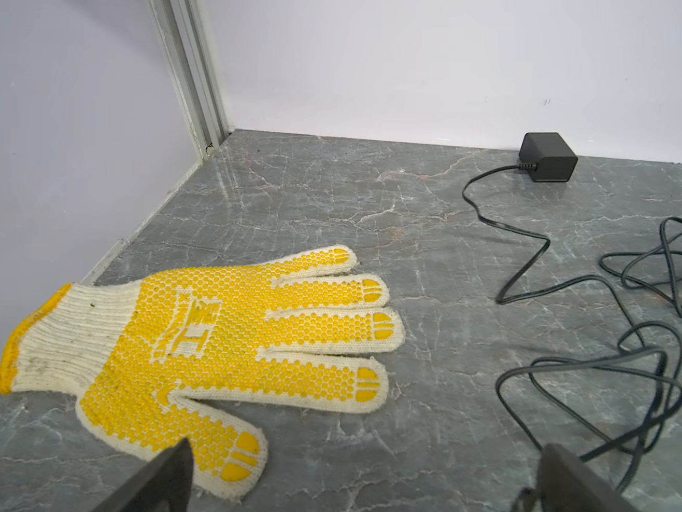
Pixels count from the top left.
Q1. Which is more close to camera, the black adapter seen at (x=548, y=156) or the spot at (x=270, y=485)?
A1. That would be the spot at (x=270, y=485).

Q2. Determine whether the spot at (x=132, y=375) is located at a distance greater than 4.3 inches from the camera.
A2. Yes

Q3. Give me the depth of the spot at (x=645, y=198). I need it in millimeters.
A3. Maybe 315 millimeters.

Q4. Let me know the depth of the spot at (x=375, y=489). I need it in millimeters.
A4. I'd say 165 millimeters.

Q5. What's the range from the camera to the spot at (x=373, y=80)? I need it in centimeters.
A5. 40.2 centimeters, roughly.

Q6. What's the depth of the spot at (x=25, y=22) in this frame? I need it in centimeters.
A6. Roughly 26.9 centimeters.

